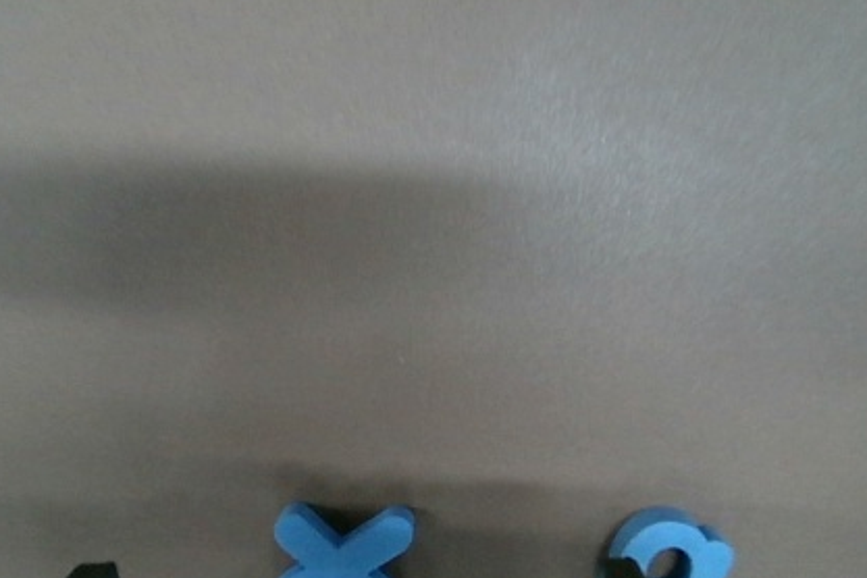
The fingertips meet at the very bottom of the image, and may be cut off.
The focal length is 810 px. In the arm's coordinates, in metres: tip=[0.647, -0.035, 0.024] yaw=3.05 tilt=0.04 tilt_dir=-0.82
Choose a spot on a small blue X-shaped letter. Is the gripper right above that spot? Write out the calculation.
Small blue X-shaped letter: at (344, 568)
Going straight down, the gripper lands at: (368, 526)
Error right in the image ~ -0.006 m
Error up in the image ~ -0.010 m
Image right, in the arm's axes = (cos(yaw), sin(yaw)) = (cos(3.05), sin(3.05)) = (-0.996, 0.091)
Image up, in the arm's axes = (-sin(yaw), cos(yaw)) = (-0.091, -0.996)
Move = error right * image right + error up * image up = -0.006 * (-0.996, 0.091) + (-0.010) * (-0.091, -0.996) = (0.007, 0.009) m
Target = tip + move = (0.647, -0.035) + (0.007, 0.009) = (0.654, -0.026) m
Length of the move = sqrt(0.007**2 + 0.009**2) = 0.011 m
Lined up (within 0.02 m)? 0.011 < 0.02, so yes
